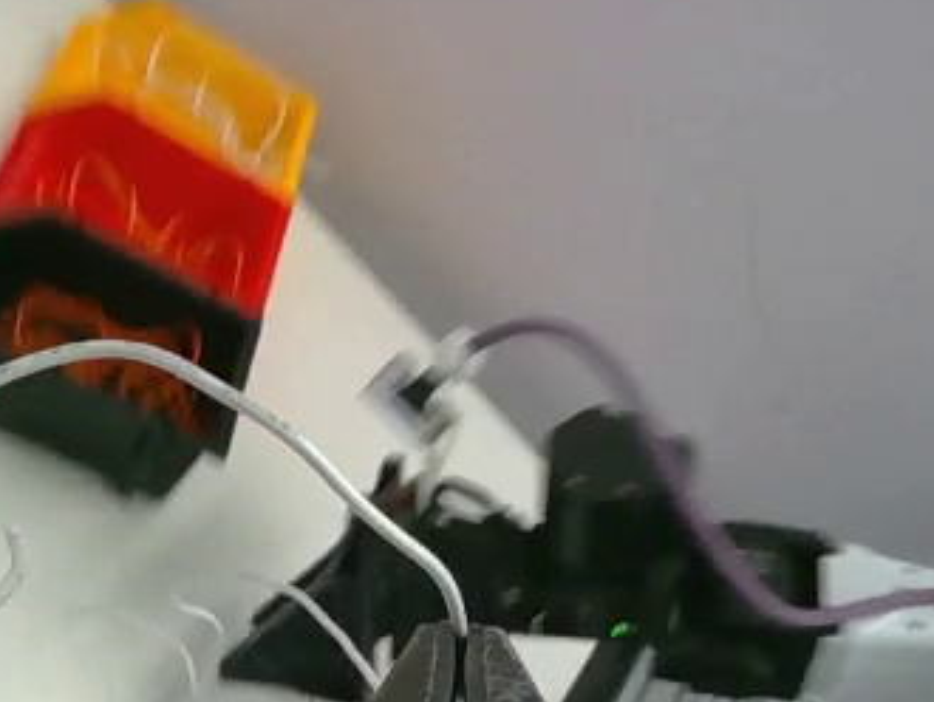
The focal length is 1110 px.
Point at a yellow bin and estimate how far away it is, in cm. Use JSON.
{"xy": [145, 60], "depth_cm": 78.4}
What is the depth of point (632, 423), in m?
0.504
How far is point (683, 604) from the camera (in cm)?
50.8
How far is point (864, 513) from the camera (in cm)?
88.6
